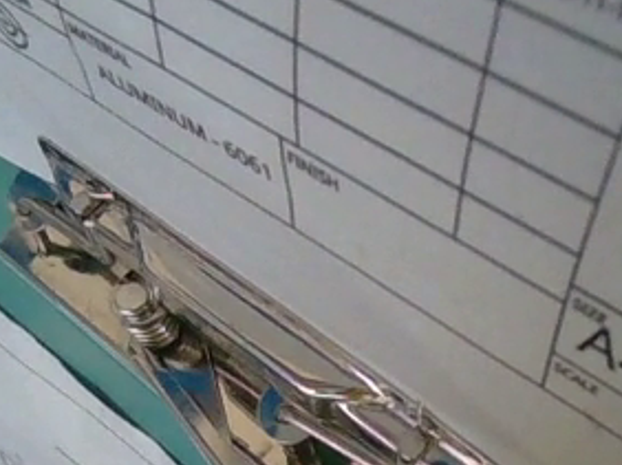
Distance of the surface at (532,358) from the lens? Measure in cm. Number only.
6.0
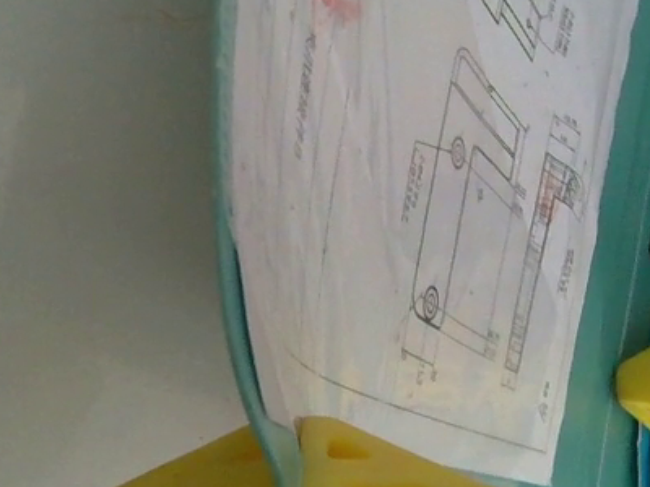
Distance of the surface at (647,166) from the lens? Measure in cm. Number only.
27.2
